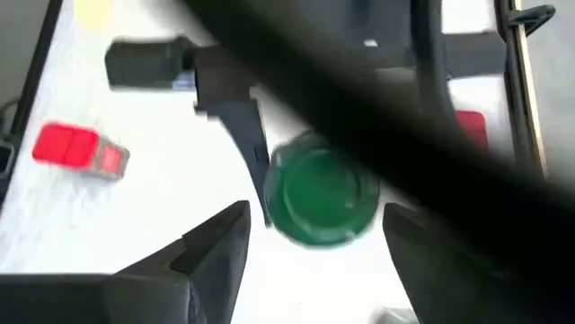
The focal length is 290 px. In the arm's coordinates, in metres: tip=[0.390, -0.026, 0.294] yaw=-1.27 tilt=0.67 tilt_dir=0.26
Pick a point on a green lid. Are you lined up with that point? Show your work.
Green lid: pixel (320, 194)
Spot straight below the gripper: (317, 213)
Error right in the image ≈ 0.001 m
Error up in the image ≈ 0.007 m
Image right, in the arm's axes = (cos(yaw), sin(yaw)) = (cos(-1.27), sin(-1.27)) = (0.296, -0.955)
Image up, in the arm's axes = (-sin(yaw), cos(yaw)) = (0.955, 0.296)
Move = error right × image right + error up × image up = 0.001 × (0.296, -0.955) + 0.007 × (0.955, 0.296) = (0.007, 0.001) m
Target = tip + move = (0.390, -0.026) + (0.007, 0.001) = (0.397, -0.025) m
Distance to move = √(0.007² + 0.001²) = 0.007 m
Lined up (within 0.02 m)? 0.007 < 0.02, so yes
